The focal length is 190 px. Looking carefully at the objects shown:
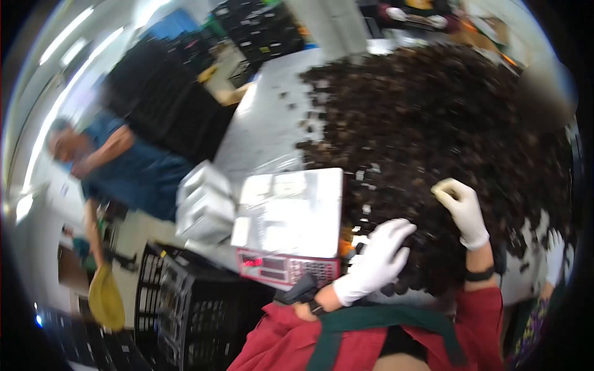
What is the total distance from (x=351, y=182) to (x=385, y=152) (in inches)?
5.58

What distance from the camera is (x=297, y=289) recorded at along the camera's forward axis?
31.1 cm

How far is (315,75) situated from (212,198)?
75.7 cm

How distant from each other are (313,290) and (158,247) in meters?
0.595

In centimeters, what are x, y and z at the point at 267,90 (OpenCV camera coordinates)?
(-14.9, -51.8, 98.8)

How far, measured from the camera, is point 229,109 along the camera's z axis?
1.580m

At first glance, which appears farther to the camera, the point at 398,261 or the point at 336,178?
the point at 336,178

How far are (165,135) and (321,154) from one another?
0.872 meters

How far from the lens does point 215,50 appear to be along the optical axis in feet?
15.100

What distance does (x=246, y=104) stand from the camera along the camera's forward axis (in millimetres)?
1031

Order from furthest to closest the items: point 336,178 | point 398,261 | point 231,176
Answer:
point 231,176 > point 336,178 > point 398,261

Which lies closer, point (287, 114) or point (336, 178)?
point (336, 178)

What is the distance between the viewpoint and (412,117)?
1.424 feet

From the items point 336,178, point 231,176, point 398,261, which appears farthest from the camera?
point 231,176

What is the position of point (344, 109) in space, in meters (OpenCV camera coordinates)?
(0.179, -0.258, 0.627)

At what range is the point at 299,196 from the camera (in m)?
0.477

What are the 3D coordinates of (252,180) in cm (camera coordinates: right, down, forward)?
(-12.6, -0.2, 56.9)

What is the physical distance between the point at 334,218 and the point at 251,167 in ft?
1.473

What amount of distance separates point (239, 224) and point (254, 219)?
0.053 metres

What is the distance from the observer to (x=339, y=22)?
0.695 meters

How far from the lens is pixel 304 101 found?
0.802 metres

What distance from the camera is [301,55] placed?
3.265 ft
